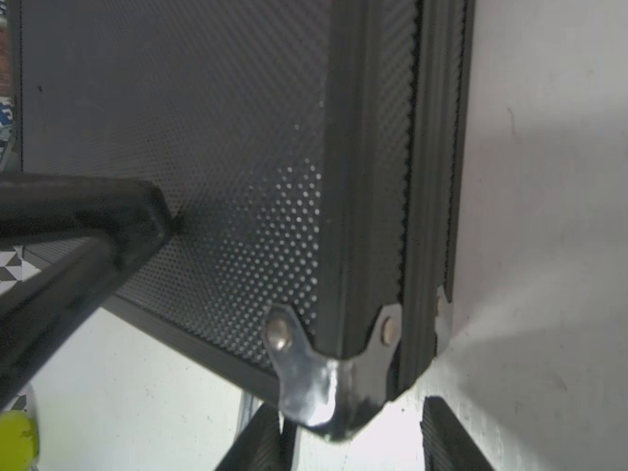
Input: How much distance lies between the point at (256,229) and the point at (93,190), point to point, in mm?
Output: That's roughly 43 millimetres.
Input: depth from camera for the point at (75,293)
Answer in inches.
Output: Maybe 3.2 inches.
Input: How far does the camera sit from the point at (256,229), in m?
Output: Looks like 0.072 metres.
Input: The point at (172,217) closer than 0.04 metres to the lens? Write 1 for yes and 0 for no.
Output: 0
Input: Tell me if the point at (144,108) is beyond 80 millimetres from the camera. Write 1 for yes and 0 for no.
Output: 1
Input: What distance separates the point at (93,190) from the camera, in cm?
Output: It's 7.8 centimetres away.
